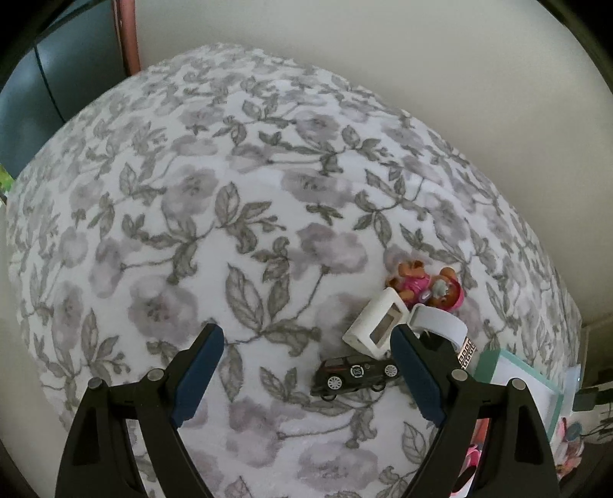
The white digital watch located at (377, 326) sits 7 inches from the camera.
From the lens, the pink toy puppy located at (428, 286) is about 8 inches away.
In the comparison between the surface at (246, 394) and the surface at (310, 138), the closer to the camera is the surface at (246, 394).
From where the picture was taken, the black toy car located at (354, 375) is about 6 inches away.
